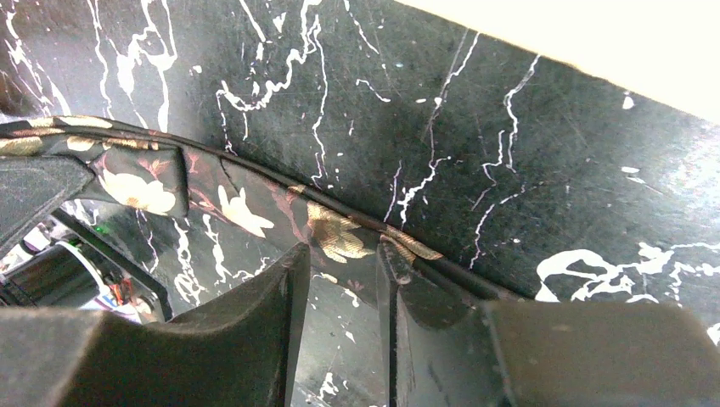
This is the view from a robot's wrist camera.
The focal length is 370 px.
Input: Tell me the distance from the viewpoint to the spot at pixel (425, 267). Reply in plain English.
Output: 0.140 m from the camera.
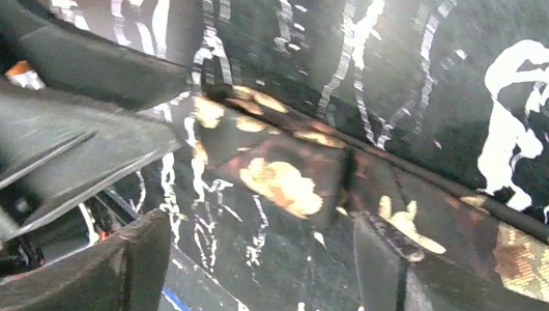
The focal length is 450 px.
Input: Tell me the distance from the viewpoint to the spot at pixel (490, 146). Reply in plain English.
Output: 0.150 m from the camera.
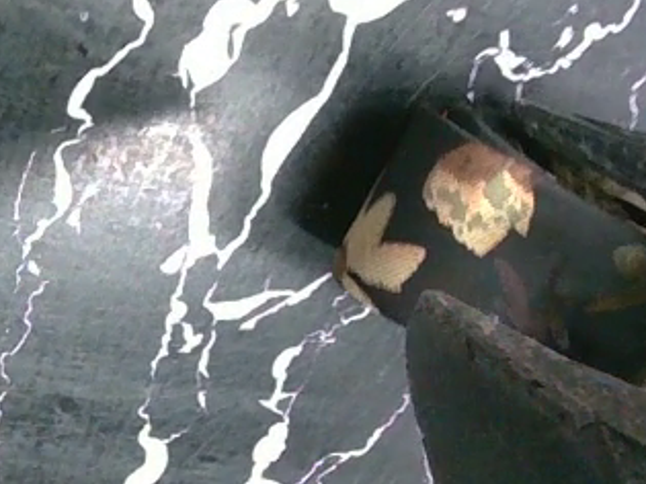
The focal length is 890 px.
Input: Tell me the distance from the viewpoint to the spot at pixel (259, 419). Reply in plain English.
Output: 0.231 m from the camera.
